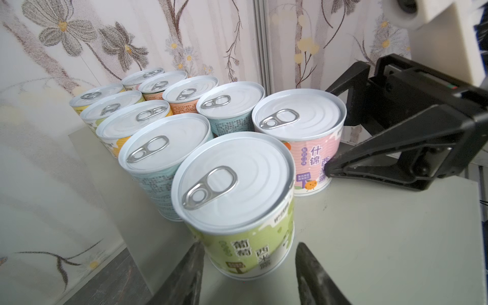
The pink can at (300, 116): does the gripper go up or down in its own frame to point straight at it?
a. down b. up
b. up
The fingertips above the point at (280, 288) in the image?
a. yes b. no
a. yes
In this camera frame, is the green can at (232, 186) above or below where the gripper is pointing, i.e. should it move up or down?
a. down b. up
b. up
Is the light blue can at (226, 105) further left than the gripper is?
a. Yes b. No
a. Yes
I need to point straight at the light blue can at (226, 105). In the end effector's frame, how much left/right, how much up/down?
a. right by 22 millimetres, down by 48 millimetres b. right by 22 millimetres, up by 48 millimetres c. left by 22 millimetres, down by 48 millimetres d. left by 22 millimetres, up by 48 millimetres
d. left by 22 millimetres, up by 48 millimetres
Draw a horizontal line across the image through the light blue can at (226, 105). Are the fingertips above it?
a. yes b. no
b. no
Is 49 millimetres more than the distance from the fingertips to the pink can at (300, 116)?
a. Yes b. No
b. No
